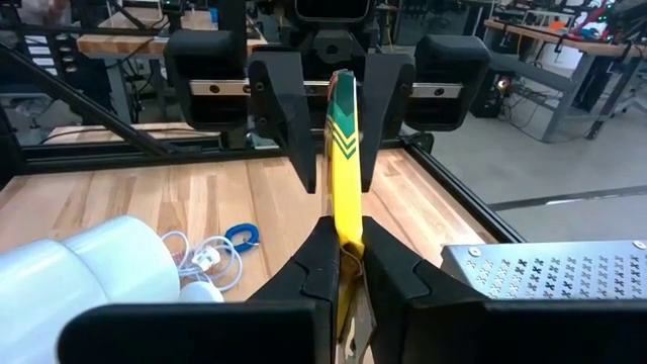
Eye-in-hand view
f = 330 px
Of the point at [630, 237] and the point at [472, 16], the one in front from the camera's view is the point at [630, 237].
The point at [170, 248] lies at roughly 0.43 m from the camera.
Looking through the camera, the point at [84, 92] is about 1.49 m away.
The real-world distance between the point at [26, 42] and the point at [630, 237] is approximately 3.22 m.
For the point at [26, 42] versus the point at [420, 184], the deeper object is the point at [26, 42].
